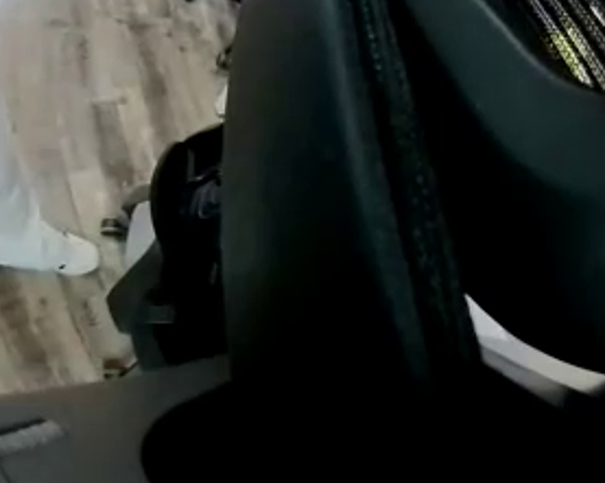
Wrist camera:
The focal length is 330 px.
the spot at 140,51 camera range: 1115 millimeters
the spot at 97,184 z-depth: 971 millimeters
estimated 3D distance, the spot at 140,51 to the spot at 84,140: 428 millimeters
